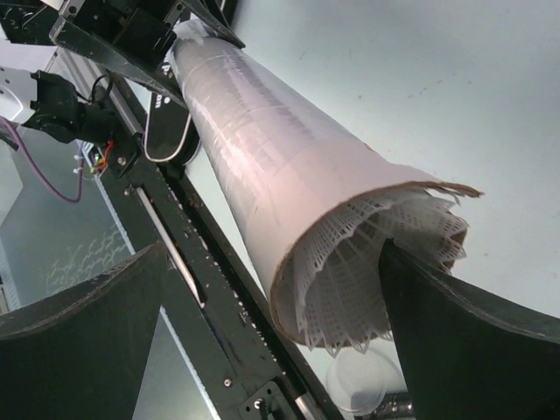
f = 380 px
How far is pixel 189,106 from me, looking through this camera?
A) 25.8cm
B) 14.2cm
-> A
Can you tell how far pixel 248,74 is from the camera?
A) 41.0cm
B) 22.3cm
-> B
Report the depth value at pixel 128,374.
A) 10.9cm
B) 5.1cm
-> A
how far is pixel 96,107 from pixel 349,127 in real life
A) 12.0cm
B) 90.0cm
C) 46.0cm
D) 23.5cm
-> C
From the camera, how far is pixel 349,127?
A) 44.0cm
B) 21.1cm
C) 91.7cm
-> A
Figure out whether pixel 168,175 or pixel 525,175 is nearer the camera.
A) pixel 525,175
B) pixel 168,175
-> A
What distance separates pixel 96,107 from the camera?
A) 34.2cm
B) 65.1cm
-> B
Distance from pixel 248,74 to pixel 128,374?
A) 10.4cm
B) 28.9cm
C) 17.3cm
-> C
